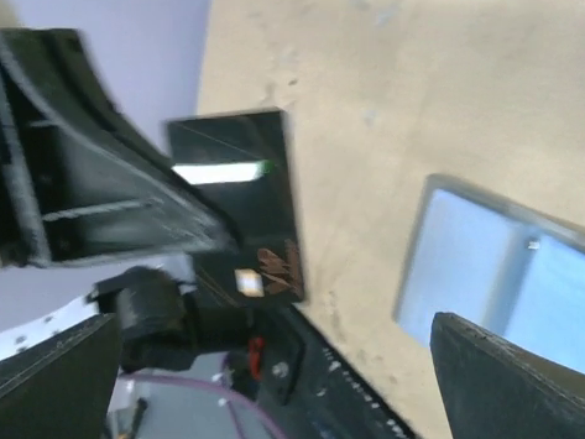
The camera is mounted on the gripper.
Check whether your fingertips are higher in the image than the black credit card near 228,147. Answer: no
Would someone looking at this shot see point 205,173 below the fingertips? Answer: no
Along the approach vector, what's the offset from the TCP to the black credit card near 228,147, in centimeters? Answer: 9.9
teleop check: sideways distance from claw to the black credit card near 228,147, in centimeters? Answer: 1.9 to the left
